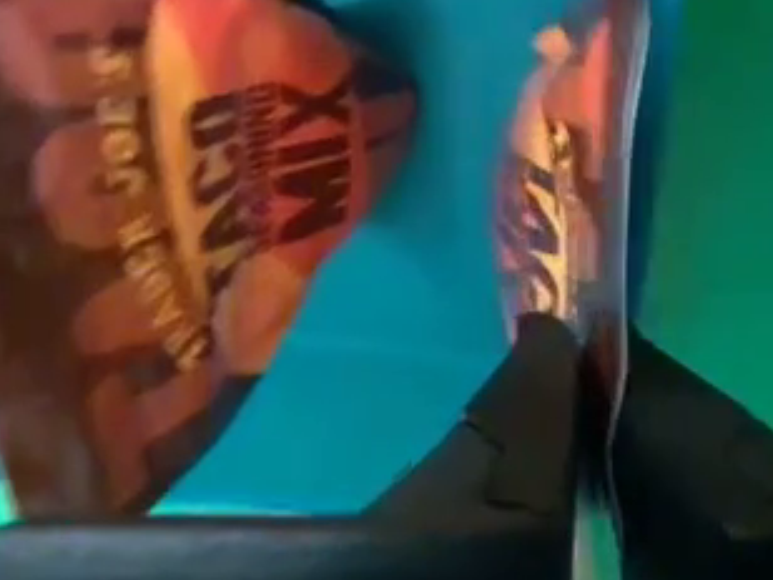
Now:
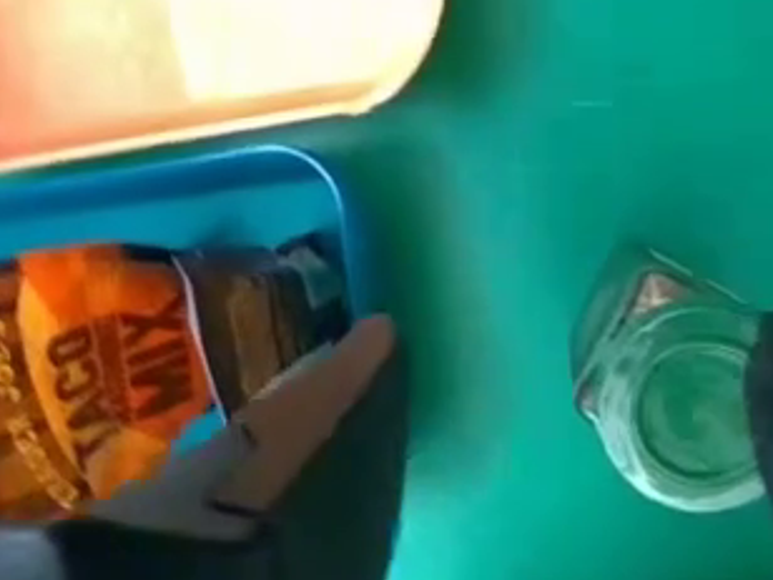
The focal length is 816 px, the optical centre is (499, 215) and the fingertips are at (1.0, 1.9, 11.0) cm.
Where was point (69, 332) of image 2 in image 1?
[216, 98]
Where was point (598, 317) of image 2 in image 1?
out of view
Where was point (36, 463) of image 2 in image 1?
[154, 296]
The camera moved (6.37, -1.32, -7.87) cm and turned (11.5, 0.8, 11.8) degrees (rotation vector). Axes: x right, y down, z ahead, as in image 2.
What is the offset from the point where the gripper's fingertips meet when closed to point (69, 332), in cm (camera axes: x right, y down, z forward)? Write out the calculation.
In image 1: (216, 98)
Lens distortion: small
Corrected for the turn = (216, 98) rotated by (-11.5, -0.8, -11.8) degrees = (202, 323)
Shift in x = 202 - 69 = 133 px
Pixels from centre = 202 - 499 = -297 px
Depth = (focal length * move right - pixels from centre * move ahead) / shift = (816 * 6.37 - (-297) * (-7.87)) / 133 = (5197.92 - 2337.39) / 133 = 2860.53 / 133 = 21.5 cm
Right of the camera = (x - centre x) * depth / focal length = (69 - 499) * 21.5 / 816 = -11.3 cm
Down from the camera = (y - centre y) * depth / focal length = (332 - 215) * 21.5 / 816 = 3.1 cm
From the fingertips = (right, down, depth) - fingertips = (-11.3, 3.1, 21.5) - (1.0, 1.9, 11.0) = (-12.3, 1.2, 10.5) cm
Would closing now pinch that exact spot? no
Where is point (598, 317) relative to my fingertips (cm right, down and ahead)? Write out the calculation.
In image 1: out of view, so can't triangulate
Estimated depth ~ 23.3 cm
Right of the camera = (x - centre x) * depth / focal length = (598 - 499) * 23.3 / 816 = 2.8 cm
Down from the camera = (y - centre y) * depth / focal length = (317 - 215) * 23.3 / 816 = 2.9 cm
From the fingertips = (right, down, depth) - fingertips = (2.8, 2.9, 23.3) - (1.0, 1.9, 11.0) = (1.8, 1.0, 12.3) cm
Would closing now pinch that exact spot? no
